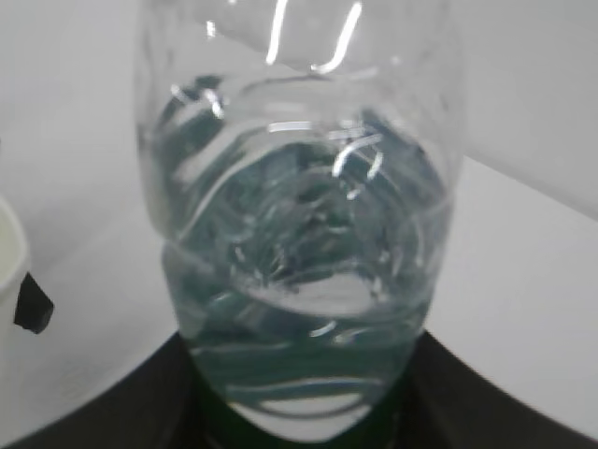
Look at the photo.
> Can you tell how far pixel (517, 121) is from the camera, in centimeters? Roughly is fine. Return JSON.
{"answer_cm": 48}
> Pick the nearer of pixel (514, 365) and pixel (88, 422). Return JSON.
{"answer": "pixel (88, 422)"}
> What's the distance from my viewpoint to pixel (55, 167), in centimeters? Roughly is fine. Return JSON.
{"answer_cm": 35}
> how far apart pixel (55, 167) and pixel (88, 422)
(Unit: centimeters) Roughly is fine. Return JSON.
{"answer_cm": 33}
> Which object lies further away from the lens, pixel (460, 283) or pixel (8, 213)? Return JSON.
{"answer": "pixel (460, 283)"}
